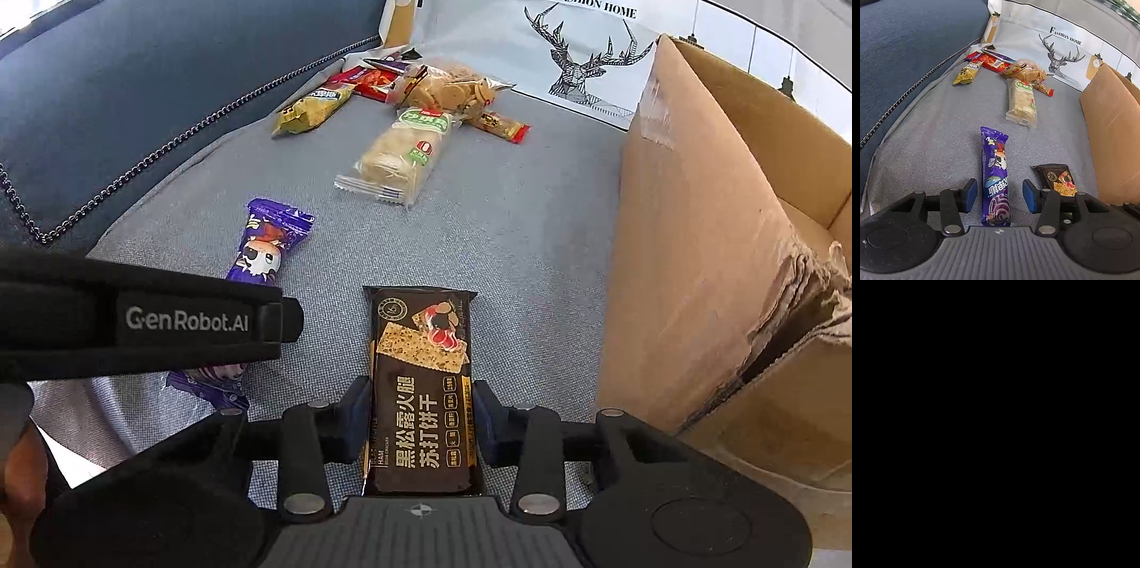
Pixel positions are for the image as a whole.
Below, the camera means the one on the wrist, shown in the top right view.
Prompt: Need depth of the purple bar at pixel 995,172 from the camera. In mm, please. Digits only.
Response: 155

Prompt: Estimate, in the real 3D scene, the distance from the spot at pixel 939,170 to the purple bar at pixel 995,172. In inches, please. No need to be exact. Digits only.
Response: 3

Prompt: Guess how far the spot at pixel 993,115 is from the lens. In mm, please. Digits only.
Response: 257

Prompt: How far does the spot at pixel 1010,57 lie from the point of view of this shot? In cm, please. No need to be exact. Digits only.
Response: 47

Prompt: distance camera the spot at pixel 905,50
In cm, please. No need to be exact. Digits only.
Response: 14

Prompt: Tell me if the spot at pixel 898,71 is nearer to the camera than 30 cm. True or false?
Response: True.

